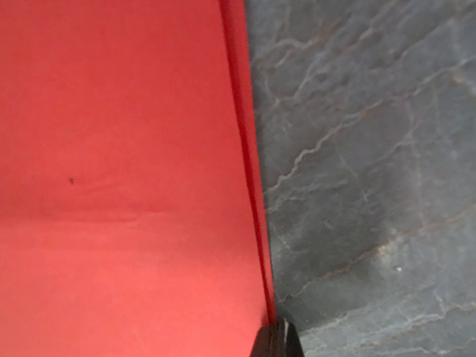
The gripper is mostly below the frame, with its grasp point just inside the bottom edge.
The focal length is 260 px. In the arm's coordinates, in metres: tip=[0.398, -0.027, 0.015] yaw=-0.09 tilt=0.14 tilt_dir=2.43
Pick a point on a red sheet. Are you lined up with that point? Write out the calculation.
Red sheet: pixel (84, 223)
Going straight down, the gripper lands at: (276, 334)
Offset right in the picture ~ -0.066 m
Offset up in the picture ~ 0.042 m
Picture right, in the arm's axes = (cos(yaw), sin(yaw)) = (cos(-0.09), sin(-0.09)) = (0.996, -0.090)
Picture up, in the arm's axes = (-sin(yaw), cos(yaw)) = (0.090, 0.996)
Move = offset right * picture right + offset up * picture up = -0.066 * (0.996, -0.090) + 0.042 * (0.090, 0.996) = (-0.062, 0.048) m
Goal = tip + move = (0.398, -0.027) + (-0.062, 0.048) = (0.336, 0.021) m
Distance to move = sqrt((-0.062)**2 + 0.048**2) = 0.078 m
Lined up (within 0.02 m)? 0.078 >= 0.02, so no
